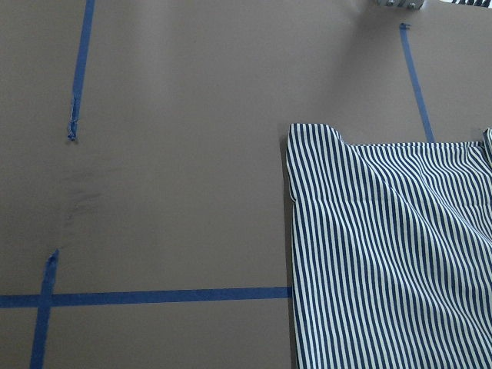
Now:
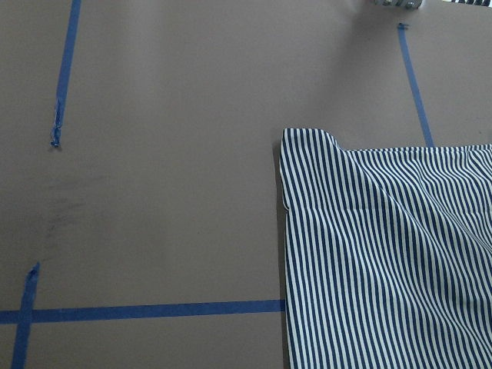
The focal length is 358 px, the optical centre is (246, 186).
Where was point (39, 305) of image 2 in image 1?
[58, 290]
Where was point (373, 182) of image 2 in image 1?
[376, 175]
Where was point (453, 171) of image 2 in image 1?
[453, 165]
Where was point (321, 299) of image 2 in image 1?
[327, 286]
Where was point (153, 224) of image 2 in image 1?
[166, 214]
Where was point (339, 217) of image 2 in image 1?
[343, 209]
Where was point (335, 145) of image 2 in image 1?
[340, 140]
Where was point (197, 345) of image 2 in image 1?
[208, 328]
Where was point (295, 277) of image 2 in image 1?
[302, 265]
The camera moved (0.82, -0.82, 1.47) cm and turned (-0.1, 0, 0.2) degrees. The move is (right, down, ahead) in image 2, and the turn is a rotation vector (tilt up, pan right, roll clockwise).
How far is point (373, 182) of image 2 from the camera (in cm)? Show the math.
Same point in image 1: (376, 175)
Lens distortion: small
With the camera's turn undone = (376, 175) rotated by (0.1, 0, -0.2) degrees = (376, 174)
Shift in y = 174 - 182 = -8 px, too small to triangulate
Depth by eye ~ 36.0 cm
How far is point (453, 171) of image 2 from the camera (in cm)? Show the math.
Same point in image 1: (453, 165)
Lens distortion: small
With the camera's turn undone = (453, 165) rotated by (0.1, 0, -0.2) degrees = (453, 164)
Shift in y = 164 - 171 = -7 px, too small to triangulate
Depth by eye ~ 39.8 cm
